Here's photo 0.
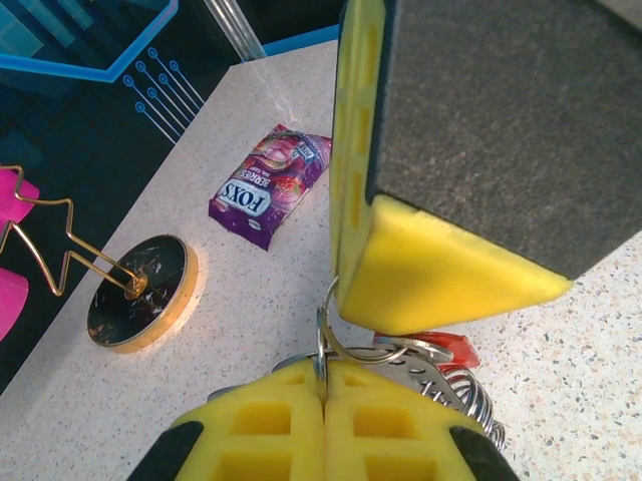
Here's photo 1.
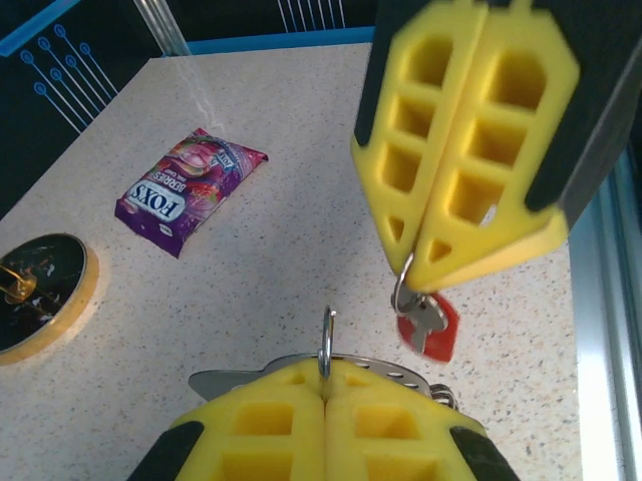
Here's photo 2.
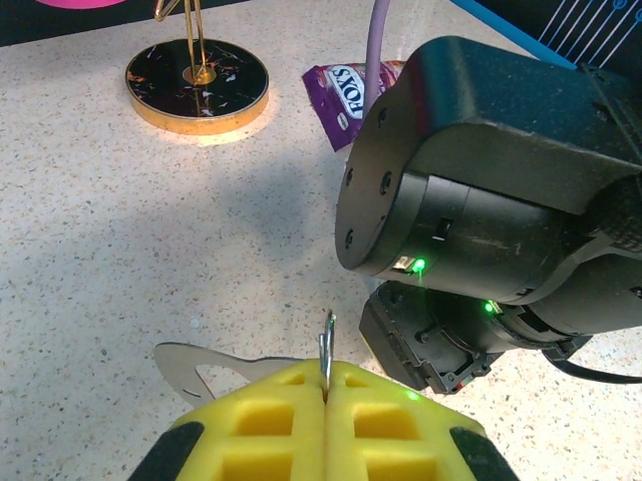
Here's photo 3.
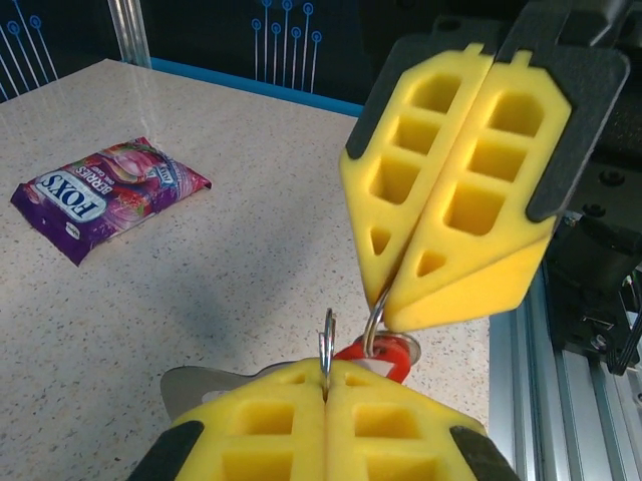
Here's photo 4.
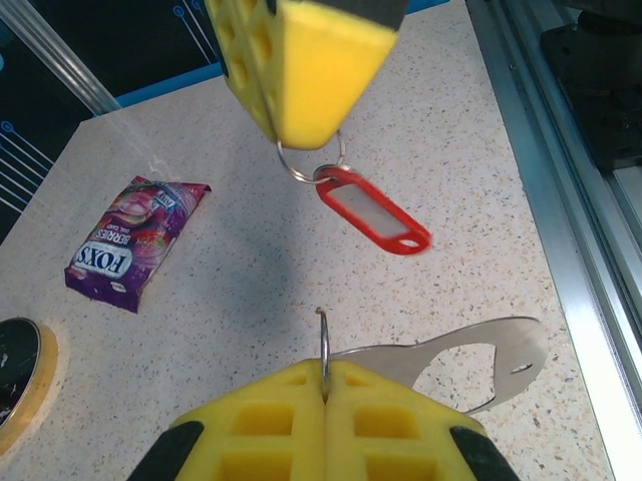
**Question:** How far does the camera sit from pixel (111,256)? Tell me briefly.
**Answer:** 425 millimetres from the camera.

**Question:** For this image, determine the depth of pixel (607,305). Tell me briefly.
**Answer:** Close to 253 millimetres.

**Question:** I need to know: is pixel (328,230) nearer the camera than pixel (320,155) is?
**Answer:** yes

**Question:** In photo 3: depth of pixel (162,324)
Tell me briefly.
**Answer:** 325 millimetres from the camera.

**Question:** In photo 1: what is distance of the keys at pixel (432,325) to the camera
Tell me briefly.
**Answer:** Approximately 113 millimetres.

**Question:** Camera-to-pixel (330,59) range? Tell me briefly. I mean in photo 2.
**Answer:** Roughly 528 millimetres from the viewpoint.

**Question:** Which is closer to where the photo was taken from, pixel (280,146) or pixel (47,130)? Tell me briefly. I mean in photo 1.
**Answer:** Pixel (280,146), by the look of it.

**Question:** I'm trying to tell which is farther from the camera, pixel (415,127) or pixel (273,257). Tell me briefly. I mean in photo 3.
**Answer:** Pixel (273,257), by depth.

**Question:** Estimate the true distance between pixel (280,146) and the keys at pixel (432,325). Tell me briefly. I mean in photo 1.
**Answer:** Estimated: 426 millimetres.

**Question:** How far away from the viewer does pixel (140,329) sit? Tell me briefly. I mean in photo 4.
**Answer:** I'd say 385 millimetres.

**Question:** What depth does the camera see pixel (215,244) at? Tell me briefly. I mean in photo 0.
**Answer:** The camera is 492 millimetres from pixel (215,244).

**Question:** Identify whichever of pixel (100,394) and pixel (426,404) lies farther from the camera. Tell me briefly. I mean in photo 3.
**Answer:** Pixel (100,394) is farther.

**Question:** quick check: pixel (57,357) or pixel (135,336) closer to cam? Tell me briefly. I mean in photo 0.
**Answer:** Pixel (135,336) is closer.

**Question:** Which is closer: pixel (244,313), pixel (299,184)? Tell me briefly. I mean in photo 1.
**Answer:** Pixel (244,313) sits closer.

